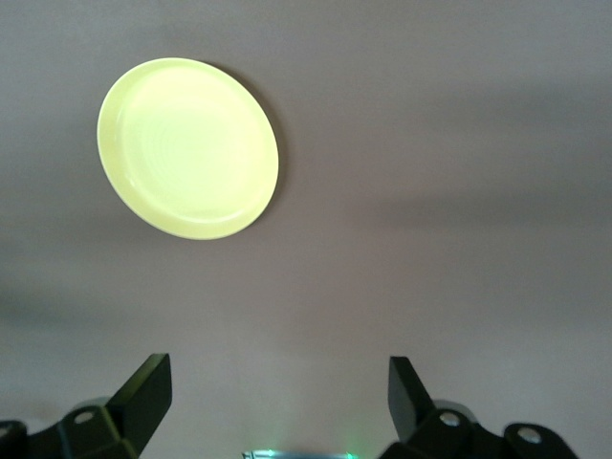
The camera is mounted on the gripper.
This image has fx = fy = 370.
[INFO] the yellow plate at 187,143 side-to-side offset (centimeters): left 11.2
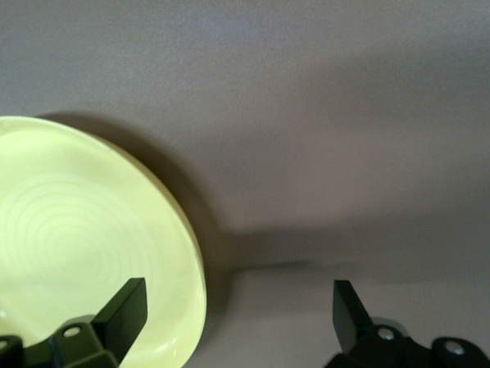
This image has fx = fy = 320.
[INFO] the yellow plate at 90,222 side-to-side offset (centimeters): left 9.2
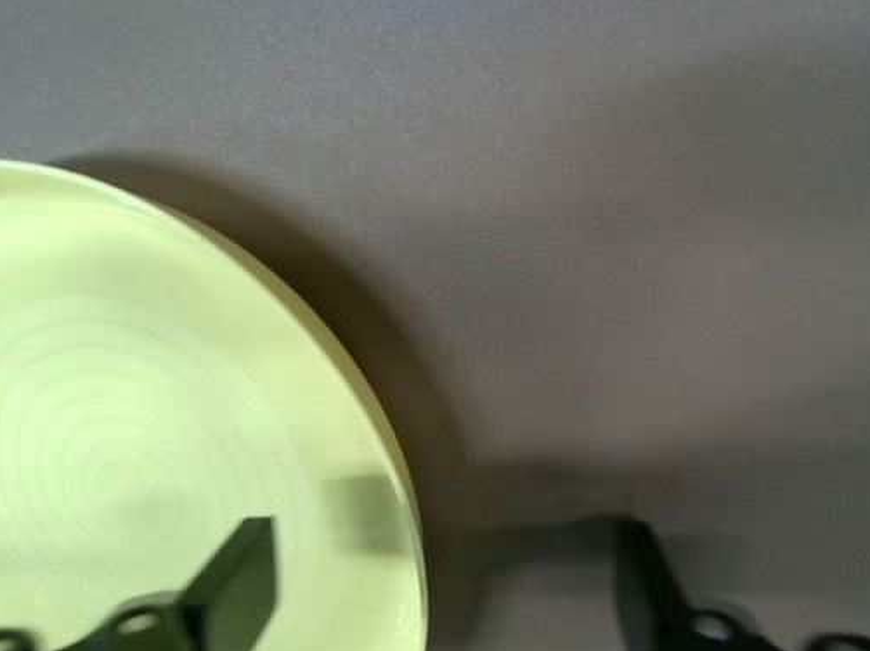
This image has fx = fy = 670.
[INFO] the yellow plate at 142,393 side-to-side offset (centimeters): left 7.7
